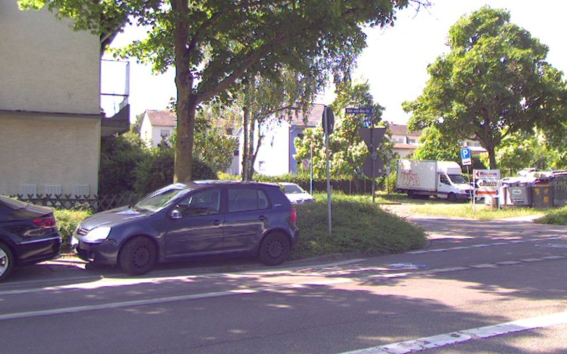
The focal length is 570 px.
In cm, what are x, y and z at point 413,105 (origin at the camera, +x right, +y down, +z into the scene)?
(640, -340, 2832)

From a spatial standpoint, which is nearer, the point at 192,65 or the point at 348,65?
the point at 192,65

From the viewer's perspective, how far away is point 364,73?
47666 millimetres

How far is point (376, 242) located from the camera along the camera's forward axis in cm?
1239

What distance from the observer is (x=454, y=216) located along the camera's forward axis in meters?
22.6

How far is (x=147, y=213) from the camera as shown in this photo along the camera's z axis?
935cm

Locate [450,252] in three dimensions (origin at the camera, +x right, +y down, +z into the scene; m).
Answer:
(3.33, 1.45, 11.57)

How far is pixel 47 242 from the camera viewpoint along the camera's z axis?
8.78 meters

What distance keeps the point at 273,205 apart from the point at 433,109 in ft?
61.2

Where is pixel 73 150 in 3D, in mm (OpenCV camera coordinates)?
(-6682, -826, 17883)

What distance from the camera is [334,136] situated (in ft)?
145

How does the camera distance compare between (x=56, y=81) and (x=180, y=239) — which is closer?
(x=180, y=239)

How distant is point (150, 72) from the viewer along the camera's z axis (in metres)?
16.2

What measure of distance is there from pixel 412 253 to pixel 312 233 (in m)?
2.07

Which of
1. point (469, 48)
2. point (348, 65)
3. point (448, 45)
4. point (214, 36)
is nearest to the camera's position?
point (214, 36)

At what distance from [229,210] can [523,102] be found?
24342 millimetres

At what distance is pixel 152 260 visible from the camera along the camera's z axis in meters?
10.1

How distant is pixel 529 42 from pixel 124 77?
19.7 m

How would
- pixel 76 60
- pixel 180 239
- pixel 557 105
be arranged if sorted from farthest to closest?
pixel 557 105, pixel 76 60, pixel 180 239

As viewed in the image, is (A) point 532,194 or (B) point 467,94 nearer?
(B) point 467,94

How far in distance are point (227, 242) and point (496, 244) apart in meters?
6.31

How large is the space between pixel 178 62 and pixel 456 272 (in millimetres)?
7611

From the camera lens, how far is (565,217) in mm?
21616
